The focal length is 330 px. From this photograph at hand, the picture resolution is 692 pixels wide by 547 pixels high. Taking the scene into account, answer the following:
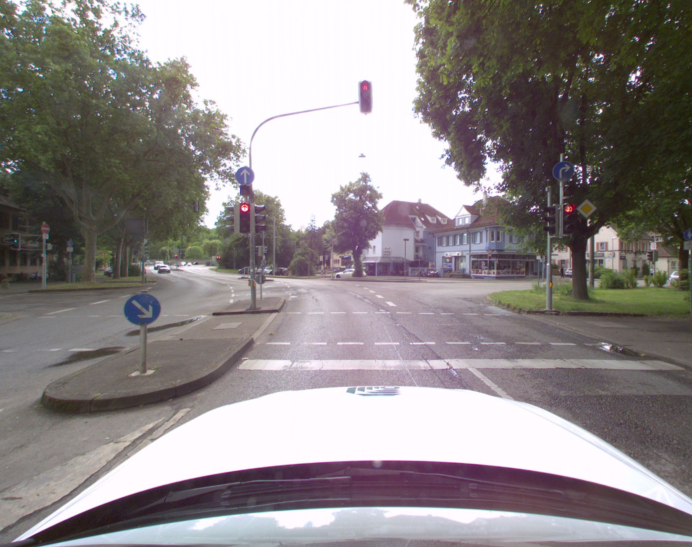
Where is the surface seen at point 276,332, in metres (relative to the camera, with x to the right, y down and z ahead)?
(-1.52, 1.28, 7.44)

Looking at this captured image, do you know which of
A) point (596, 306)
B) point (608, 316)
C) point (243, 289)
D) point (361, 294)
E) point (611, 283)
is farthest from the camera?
point (611, 283)

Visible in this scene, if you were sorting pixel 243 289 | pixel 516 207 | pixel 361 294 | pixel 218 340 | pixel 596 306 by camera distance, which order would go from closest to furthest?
pixel 218 340 → pixel 596 306 → pixel 516 207 → pixel 361 294 → pixel 243 289

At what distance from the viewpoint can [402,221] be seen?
58084 millimetres

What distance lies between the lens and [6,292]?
20426 millimetres

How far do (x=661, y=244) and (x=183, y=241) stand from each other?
5958 cm

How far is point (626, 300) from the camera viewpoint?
15002 mm

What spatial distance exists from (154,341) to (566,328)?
9.19 metres

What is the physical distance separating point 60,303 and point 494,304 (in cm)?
1868

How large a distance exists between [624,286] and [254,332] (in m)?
29.9

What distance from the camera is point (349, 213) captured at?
33307 millimetres

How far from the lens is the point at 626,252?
45.9m

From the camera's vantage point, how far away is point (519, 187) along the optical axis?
16093mm

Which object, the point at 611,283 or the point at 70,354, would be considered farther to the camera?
the point at 611,283

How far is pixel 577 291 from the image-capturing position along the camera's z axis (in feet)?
45.3

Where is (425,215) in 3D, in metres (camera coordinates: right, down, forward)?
(15.68, -11.30, 62.06)

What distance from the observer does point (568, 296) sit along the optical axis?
47.4 feet

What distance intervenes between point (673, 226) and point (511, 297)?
56.8ft

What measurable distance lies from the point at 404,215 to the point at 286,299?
48718 millimetres

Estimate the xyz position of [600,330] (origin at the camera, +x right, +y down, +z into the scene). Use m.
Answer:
(5.96, 1.32, 7.26)

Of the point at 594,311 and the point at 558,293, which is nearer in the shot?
the point at 594,311

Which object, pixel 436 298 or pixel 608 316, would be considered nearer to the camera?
pixel 608 316

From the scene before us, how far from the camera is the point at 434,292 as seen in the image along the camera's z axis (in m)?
18.3
